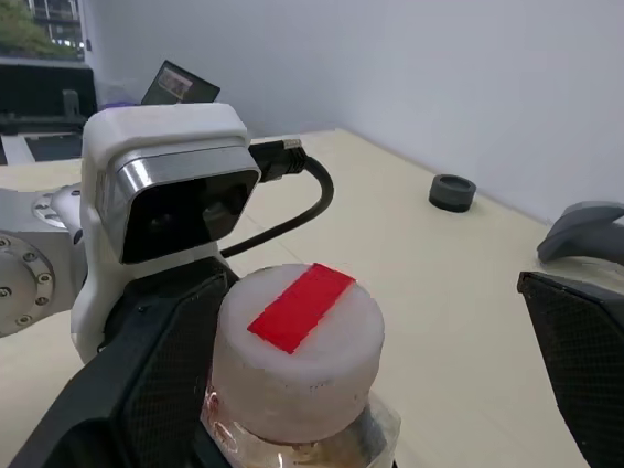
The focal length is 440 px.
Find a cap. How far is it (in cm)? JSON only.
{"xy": [303, 339], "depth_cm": 9.6}
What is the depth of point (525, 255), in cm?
52.9
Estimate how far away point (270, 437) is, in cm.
9.9
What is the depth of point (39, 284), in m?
0.188
